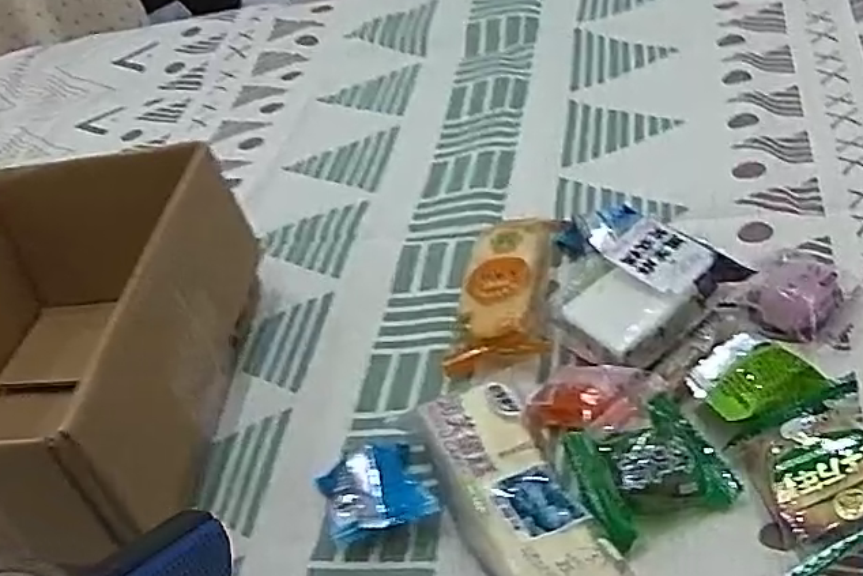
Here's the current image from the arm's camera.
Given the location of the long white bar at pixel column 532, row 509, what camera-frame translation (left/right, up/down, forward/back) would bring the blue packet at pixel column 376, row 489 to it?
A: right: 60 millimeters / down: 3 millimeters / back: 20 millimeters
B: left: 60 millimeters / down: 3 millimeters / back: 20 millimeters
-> A
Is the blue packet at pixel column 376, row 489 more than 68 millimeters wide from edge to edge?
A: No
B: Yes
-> A
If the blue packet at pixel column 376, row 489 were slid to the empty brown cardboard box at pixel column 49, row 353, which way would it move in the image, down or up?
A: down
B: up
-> B
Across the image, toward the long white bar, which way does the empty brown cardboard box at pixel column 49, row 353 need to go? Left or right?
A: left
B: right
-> B
